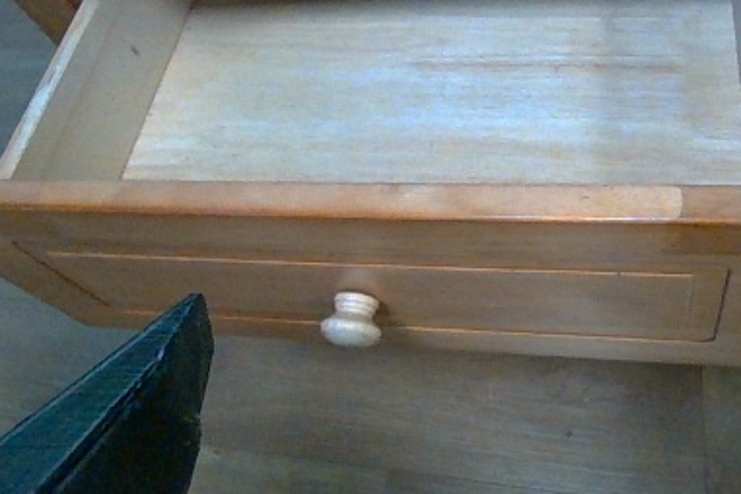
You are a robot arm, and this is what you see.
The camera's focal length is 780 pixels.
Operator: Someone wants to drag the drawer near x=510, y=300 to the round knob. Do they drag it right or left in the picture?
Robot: left
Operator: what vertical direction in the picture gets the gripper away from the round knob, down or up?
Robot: up
